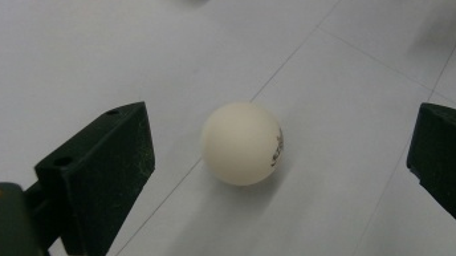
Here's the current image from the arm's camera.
1. Determine whether the ping-pong ball near 241,131 is narrower than 20mm. Reply YES or NO.
NO.
2. So how far away from us is the ping-pong ball near 241,131 in this picture?
About 124mm.
